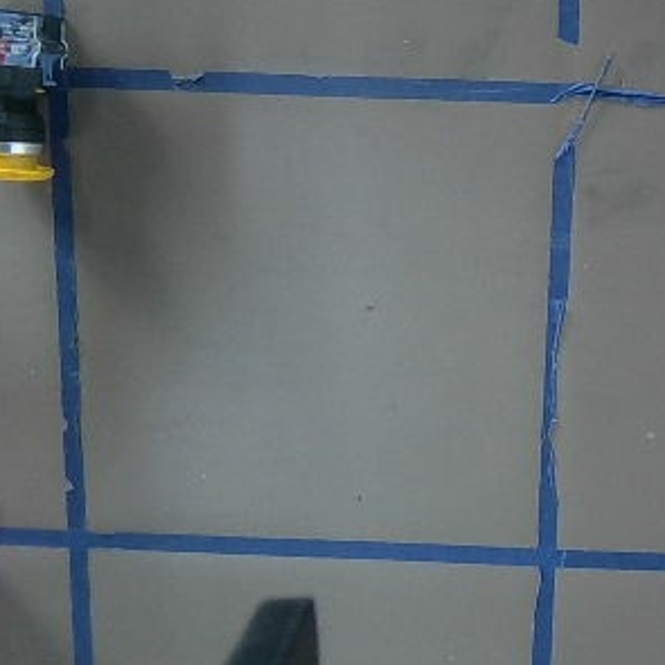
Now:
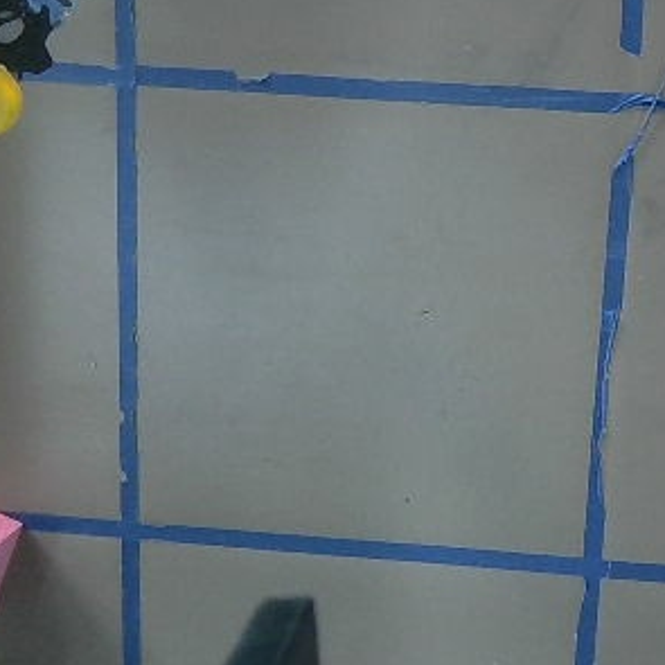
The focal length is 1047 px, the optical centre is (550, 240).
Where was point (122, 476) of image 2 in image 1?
[68, 485]
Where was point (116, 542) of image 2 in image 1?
[63, 552]
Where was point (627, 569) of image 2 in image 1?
[581, 557]
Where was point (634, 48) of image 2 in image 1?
[571, 38]
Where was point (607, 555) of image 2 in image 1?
[561, 545]
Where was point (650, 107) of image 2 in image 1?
[589, 96]
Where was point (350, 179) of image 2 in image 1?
[290, 176]
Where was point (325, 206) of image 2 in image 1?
[266, 204]
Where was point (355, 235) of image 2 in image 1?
[296, 233]
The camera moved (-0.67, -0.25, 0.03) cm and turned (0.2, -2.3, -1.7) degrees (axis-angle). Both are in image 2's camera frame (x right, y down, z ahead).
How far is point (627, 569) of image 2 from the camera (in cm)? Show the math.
In image 1: (581, 557)
Lens distortion: small
Without the rotation = (581, 557) rotated by (-0.2, 2.3, 1.7) degrees = (614, 563)
Parallax in x = 614 - 627 = -13 px
Pixels from centre = 614 - 550 = 64 px
Depth = (focal length * move right - pixels from centre * move ahead) / parallax = (1047 * (-0.67) - 64 * 0.03) / (-13) = (-701.49 - 1.92) / (-13) = -703.41 / (-13) = 54.1 cm
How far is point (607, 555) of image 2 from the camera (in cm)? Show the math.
In image 1: (561, 545)
Lens distortion: small
Without the rotation = (561, 545) rotated by (-0.2, 2.3, 1.7) degrees = (594, 550)
Parallax in x = 594 - 607 = -13 px
Pixels from centre = 594 - 550 = 44 px
Depth = (focal length * move right - pixels from centre * move ahead) / parallax = (1047 * (-0.67) - 44 * 0.03) / (-13) = (-701.49 - 1.32) / (-13) = -702.81 / (-13) = 54.1 cm
